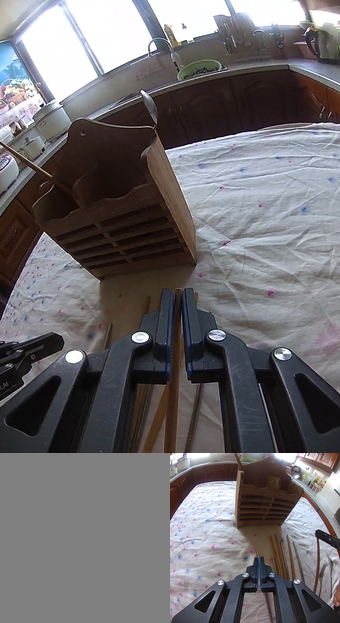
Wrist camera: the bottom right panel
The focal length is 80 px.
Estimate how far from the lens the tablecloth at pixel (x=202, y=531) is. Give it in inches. 6.9 inches from the camera.
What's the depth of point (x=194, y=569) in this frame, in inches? 4.9 inches.
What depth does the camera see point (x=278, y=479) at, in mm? 118 millimetres or so.
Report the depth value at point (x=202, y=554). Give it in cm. It's about 14.6 centimetres away.
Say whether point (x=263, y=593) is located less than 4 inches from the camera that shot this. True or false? False.
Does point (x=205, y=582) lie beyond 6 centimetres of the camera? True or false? True.
